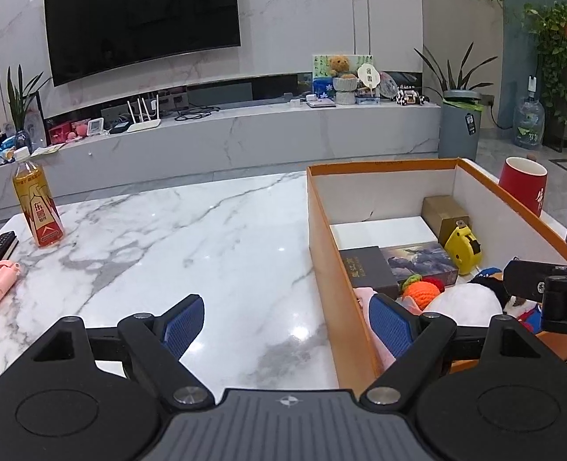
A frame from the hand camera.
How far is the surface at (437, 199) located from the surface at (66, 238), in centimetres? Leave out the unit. 53.5
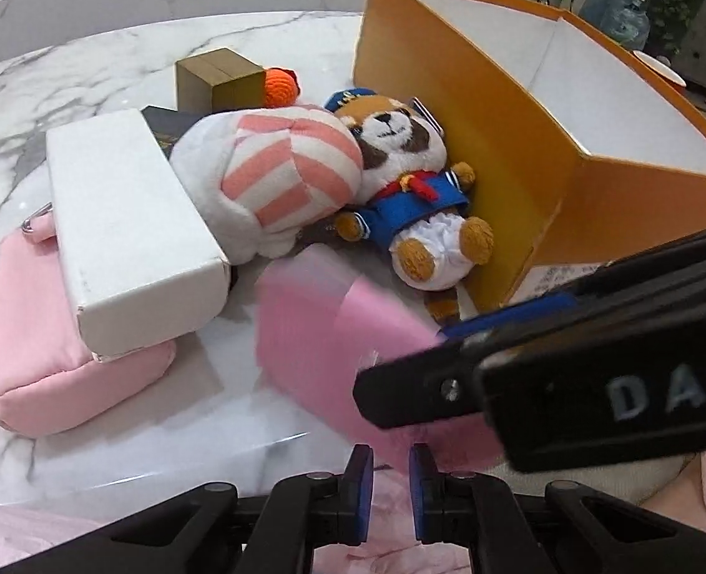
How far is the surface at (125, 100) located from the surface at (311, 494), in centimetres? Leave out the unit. 38.2
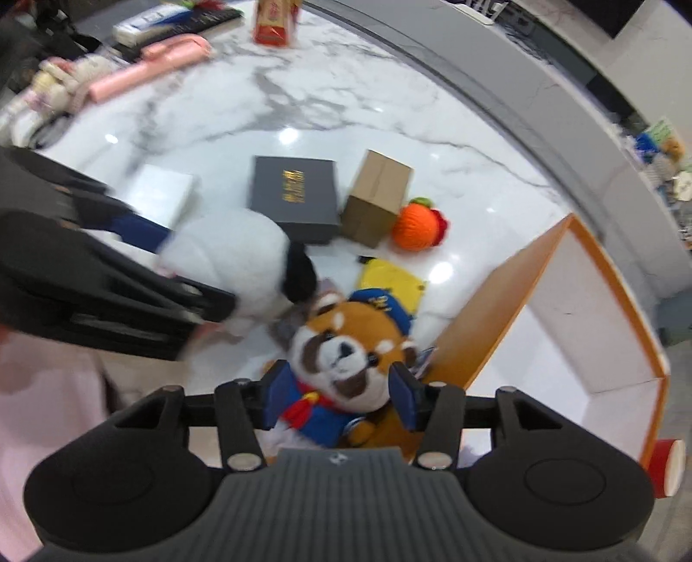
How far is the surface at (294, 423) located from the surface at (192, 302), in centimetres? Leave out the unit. 11.3
